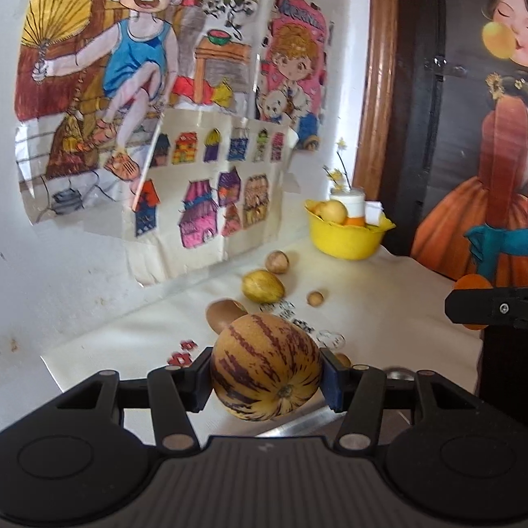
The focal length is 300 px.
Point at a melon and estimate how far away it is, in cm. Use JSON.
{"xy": [266, 368], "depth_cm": 11.2}
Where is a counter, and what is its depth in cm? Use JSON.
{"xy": [394, 321], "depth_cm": 48.9}
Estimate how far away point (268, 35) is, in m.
0.42
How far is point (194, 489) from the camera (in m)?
0.04
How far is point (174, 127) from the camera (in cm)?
36.4
